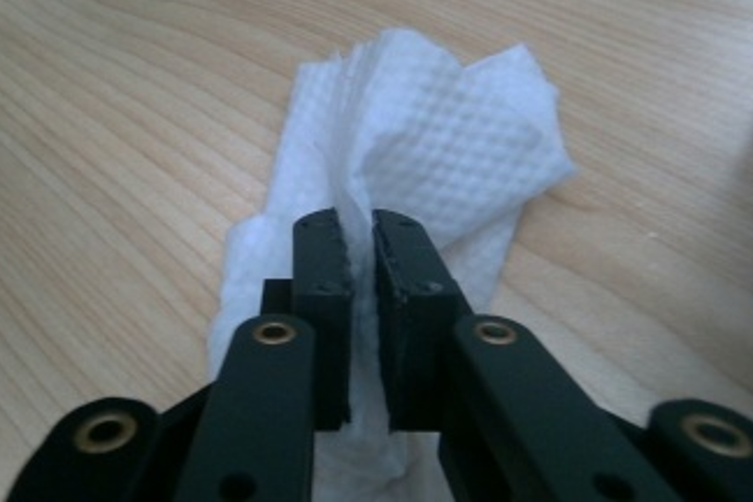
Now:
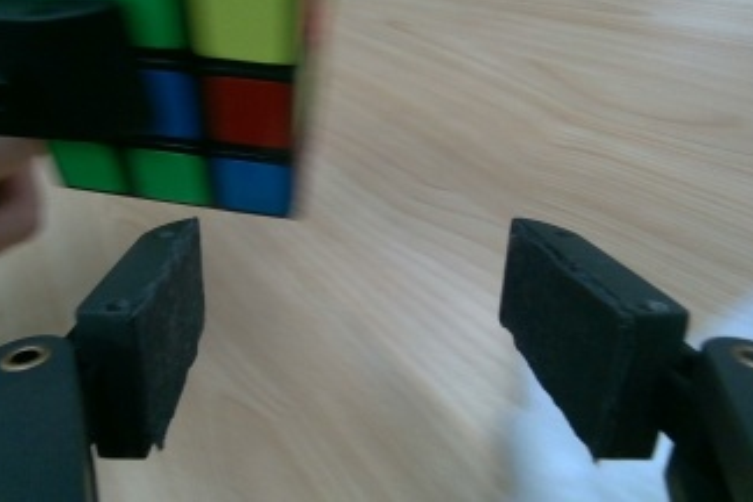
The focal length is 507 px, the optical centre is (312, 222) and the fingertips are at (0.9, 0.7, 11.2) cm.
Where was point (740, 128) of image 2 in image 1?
out of view
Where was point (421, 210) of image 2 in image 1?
[134, 3]
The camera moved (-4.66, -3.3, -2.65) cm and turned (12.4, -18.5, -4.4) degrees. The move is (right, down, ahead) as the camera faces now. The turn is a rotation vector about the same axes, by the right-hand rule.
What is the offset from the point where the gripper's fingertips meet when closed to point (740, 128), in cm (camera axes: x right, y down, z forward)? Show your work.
In image 1: out of view, so can't triangulate
Depth by eye ≈ 19.7 cm
Right of the camera ≈ 16.8 cm
Down from the camera ≈ -3.7 cm
Offset = (right, down, depth) - fingertips = (16.8, -3.7, 19.7) - (0.9, 0.7, 11.2) = (15.9, -4.4, 8.5) cm
Would closing now pinch that exact spot? no
